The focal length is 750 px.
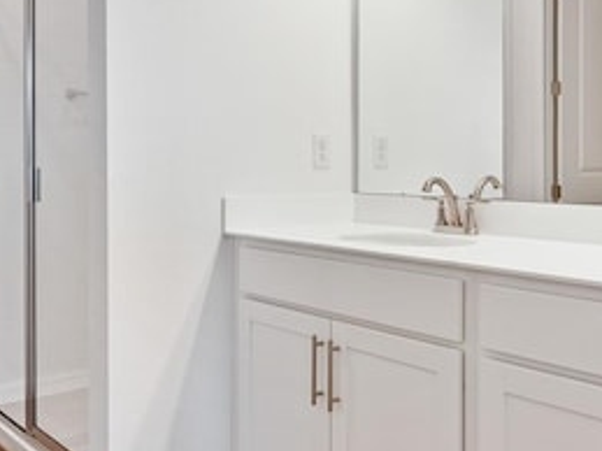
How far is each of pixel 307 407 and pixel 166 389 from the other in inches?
16.1

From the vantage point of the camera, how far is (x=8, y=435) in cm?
276

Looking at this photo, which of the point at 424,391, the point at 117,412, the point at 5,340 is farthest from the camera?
the point at 5,340

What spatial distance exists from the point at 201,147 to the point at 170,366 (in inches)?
23.7

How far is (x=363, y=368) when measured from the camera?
69.4 inches

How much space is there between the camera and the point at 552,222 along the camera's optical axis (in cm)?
195

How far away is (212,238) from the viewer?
2124 millimetres

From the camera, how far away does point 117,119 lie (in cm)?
191

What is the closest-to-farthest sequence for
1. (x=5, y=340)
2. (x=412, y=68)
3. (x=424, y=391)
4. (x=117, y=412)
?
(x=424, y=391)
(x=117, y=412)
(x=412, y=68)
(x=5, y=340)

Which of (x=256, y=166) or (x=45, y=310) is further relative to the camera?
(x=45, y=310)

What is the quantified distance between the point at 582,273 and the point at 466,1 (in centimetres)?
106

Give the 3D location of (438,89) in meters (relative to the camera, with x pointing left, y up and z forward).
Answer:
(-0.41, 0.41, 2.26)

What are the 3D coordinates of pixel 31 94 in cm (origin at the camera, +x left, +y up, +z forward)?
(95, 47, 261)

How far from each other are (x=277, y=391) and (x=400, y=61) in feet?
3.55

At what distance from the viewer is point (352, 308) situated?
5.83 ft

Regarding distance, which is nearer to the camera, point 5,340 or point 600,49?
point 600,49

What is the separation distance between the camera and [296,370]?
6.37 feet

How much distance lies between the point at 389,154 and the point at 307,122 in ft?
0.93

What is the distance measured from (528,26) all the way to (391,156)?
60 cm

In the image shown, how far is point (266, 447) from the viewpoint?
2.05 meters

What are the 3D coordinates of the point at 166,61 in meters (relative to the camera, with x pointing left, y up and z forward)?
(0.36, 0.44, 1.98)

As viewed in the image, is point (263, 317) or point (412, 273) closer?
point (412, 273)

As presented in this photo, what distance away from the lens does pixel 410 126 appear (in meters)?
2.33
